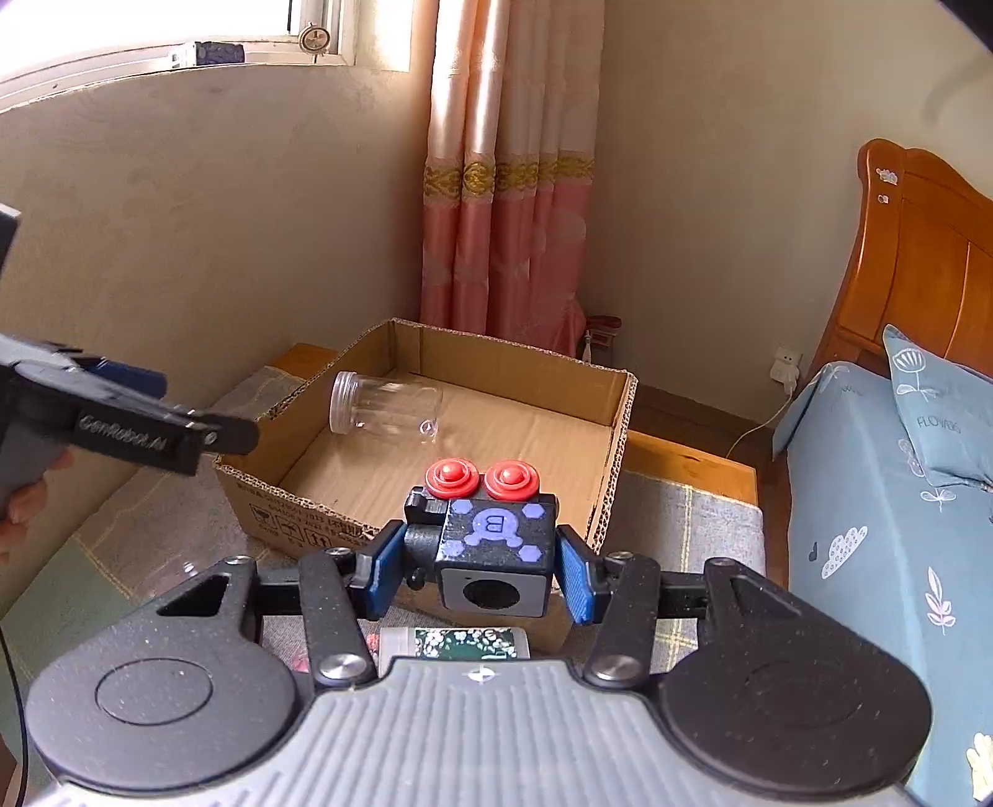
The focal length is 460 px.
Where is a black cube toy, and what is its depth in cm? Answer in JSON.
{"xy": [494, 550], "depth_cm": 11.8}
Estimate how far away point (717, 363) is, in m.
1.255
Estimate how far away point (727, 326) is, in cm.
118.0
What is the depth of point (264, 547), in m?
0.316
